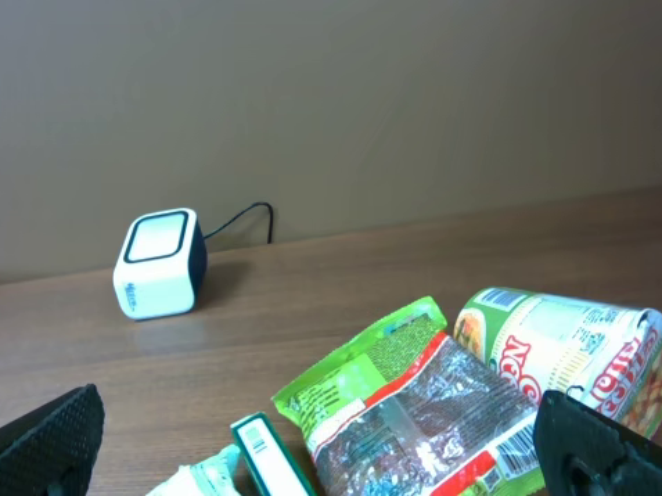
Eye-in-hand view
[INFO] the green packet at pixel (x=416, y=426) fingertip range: 18.6 cm
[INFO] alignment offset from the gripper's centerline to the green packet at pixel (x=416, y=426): right: 5.5 cm; down: 13.1 cm
